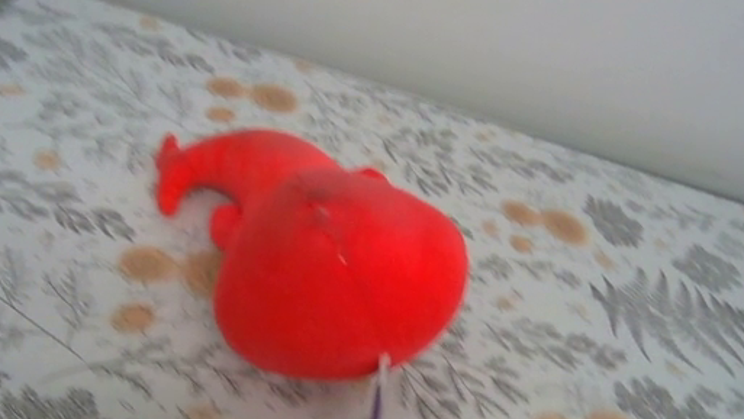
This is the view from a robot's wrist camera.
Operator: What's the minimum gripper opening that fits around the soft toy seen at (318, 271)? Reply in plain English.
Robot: The soft toy seen at (318, 271) has a width of 11.0 cm.
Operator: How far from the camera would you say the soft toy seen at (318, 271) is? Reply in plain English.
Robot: Seen from the camera, the soft toy seen at (318, 271) lies at a depth of 24.7 cm.
